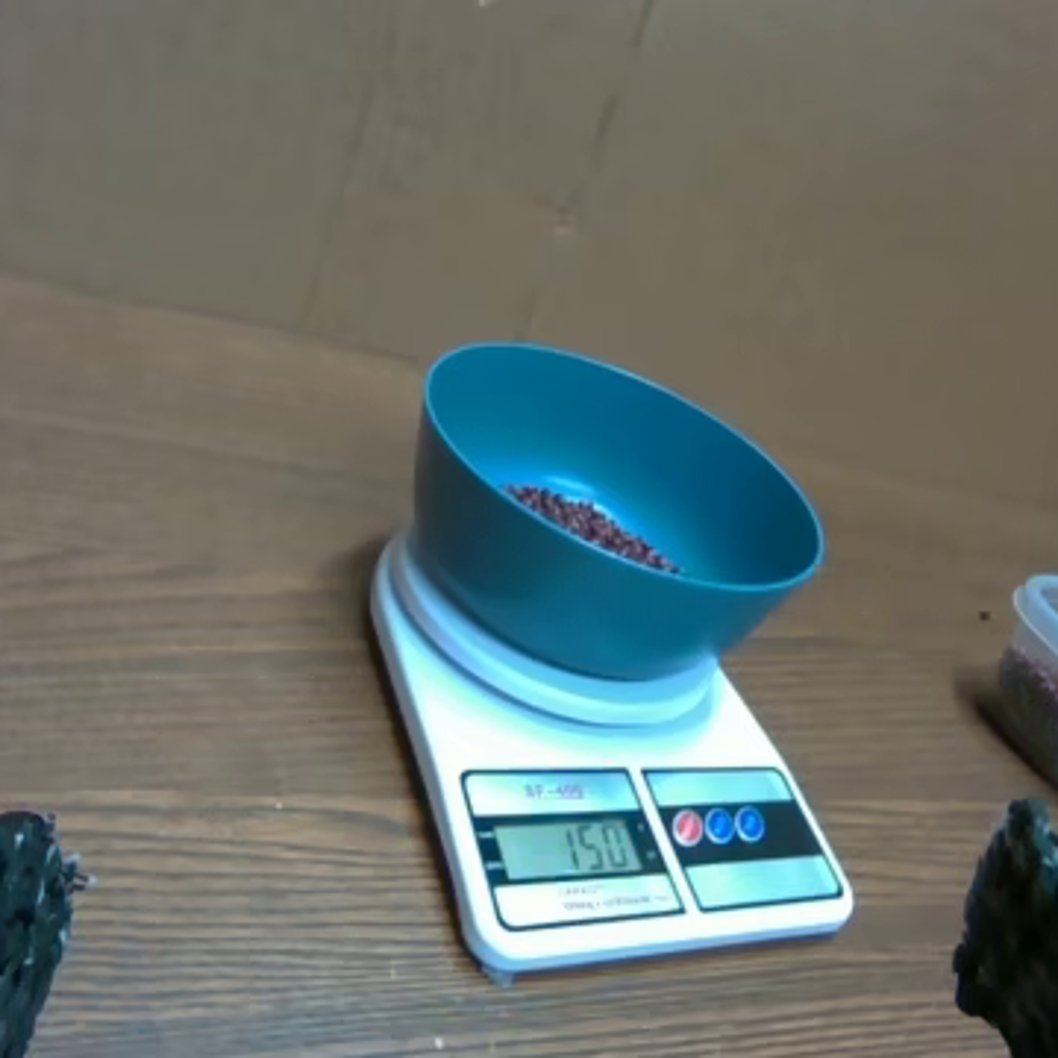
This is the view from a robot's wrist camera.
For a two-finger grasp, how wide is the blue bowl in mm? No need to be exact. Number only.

134

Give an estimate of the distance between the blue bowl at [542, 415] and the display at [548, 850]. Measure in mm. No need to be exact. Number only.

207

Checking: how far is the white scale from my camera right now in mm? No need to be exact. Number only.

323

